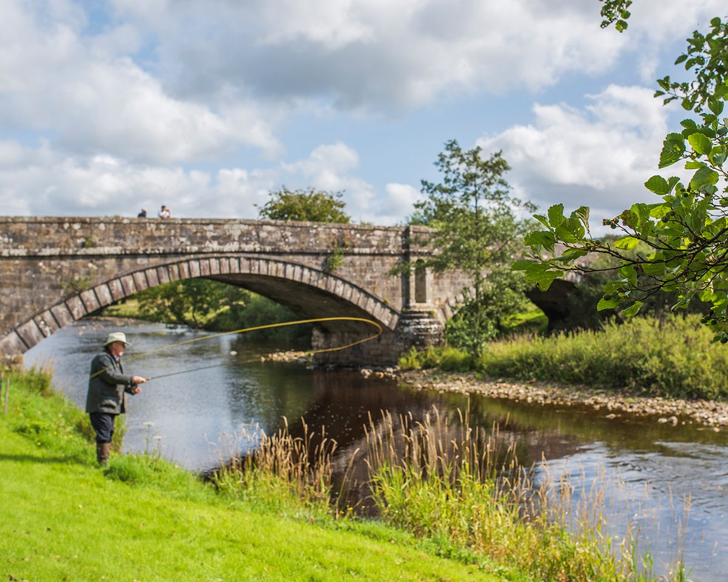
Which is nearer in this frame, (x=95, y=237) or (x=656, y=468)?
(x=656, y=468)

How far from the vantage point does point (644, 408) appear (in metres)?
13.1

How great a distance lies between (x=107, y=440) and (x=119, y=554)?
8.41 ft

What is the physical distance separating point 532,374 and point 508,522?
10.9 metres

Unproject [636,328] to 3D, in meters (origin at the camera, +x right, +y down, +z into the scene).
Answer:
(6.58, 0.90, 16.09)

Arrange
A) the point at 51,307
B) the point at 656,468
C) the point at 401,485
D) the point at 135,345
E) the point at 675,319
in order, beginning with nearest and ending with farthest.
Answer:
the point at 401,485
the point at 656,468
the point at 51,307
the point at 675,319
the point at 135,345

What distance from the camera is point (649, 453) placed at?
10.0 m

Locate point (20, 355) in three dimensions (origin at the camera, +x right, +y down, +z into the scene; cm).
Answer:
(-681, 128, 1321)

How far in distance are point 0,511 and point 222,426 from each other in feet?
23.7

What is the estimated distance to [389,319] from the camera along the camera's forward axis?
19.3 metres

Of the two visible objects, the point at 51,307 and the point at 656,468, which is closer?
the point at 656,468

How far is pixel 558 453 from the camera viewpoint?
10.2m

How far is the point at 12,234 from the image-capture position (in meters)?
13.0

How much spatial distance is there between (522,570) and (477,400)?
9.60m

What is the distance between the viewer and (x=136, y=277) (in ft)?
47.5

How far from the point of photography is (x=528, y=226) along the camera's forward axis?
55.4ft

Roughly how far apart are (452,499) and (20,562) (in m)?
3.59

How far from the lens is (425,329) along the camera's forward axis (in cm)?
1930

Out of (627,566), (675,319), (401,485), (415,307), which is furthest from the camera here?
(415,307)

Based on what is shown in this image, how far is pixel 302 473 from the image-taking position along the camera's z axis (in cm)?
891

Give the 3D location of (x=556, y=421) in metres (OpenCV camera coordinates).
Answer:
(3.58, 2.44, 12.43)

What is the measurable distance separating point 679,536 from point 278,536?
3.37 m

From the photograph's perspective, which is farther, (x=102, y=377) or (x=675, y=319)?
(x=675, y=319)
